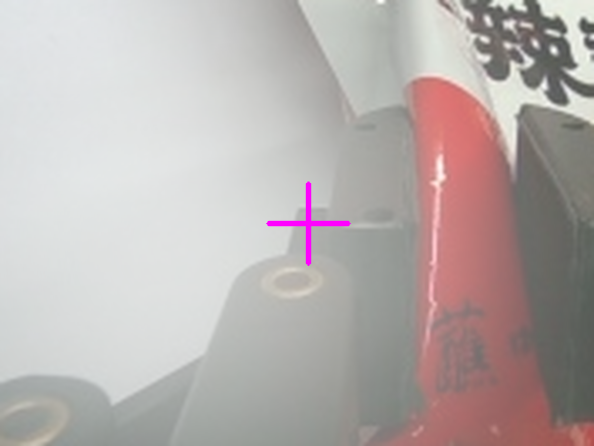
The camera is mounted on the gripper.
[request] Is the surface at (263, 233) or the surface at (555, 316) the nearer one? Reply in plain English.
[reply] Going with the surface at (555, 316).
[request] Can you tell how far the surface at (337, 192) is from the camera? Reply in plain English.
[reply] About 8.5 centimeters.
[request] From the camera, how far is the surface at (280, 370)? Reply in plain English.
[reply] 6.4 centimeters, roughly.
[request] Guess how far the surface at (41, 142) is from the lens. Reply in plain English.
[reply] Roughly 12.7 centimeters.
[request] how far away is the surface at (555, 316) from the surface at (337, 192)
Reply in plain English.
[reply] It's about 3.0 centimeters.
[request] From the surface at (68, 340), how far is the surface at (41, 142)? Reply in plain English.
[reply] About 3.3 centimeters apart.
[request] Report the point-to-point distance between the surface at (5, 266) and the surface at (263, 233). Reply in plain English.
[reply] They're about 3.9 centimeters apart.
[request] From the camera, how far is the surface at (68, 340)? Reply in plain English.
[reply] It's about 11.7 centimeters away.
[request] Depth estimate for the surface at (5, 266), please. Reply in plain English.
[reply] That's 11.9 centimeters.
